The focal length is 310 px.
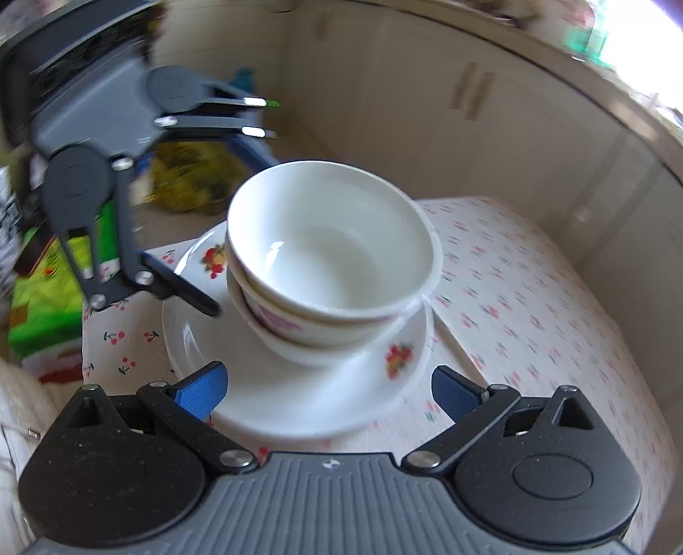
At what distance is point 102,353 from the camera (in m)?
0.194

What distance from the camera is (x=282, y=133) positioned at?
4.906ft

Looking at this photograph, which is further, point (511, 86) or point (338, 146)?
point (338, 146)

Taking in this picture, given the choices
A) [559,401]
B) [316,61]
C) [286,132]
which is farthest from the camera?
[286,132]

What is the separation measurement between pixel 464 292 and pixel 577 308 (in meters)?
0.190

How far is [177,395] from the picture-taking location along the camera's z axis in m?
0.091

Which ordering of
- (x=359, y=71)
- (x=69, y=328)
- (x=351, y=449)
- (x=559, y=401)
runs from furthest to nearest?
(x=359, y=71) > (x=69, y=328) > (x=351, y=449) > (x=559, y=401)

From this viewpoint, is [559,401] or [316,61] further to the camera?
[316,61]

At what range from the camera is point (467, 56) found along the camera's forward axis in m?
0.565

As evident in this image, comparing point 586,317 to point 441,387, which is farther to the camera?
point 586,317

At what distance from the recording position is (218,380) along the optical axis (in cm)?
11.7

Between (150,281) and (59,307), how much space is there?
19.01 inches

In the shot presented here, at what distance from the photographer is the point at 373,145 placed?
40.13 inches

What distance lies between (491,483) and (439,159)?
34.94 inches

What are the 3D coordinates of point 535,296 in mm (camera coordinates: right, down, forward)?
(240, 4, 319)

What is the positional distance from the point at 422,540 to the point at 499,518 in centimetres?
1.3

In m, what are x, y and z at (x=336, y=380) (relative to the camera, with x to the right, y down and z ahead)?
(0.003, 0.058, 0.204)

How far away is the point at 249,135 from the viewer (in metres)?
0.188

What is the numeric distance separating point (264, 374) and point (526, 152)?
687mm

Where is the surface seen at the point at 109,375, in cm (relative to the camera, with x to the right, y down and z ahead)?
(-16.2, 6.1, 18.6)

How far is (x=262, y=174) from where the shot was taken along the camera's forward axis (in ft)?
0.498

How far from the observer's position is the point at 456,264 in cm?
32.2

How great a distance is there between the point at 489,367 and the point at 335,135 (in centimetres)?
119.8
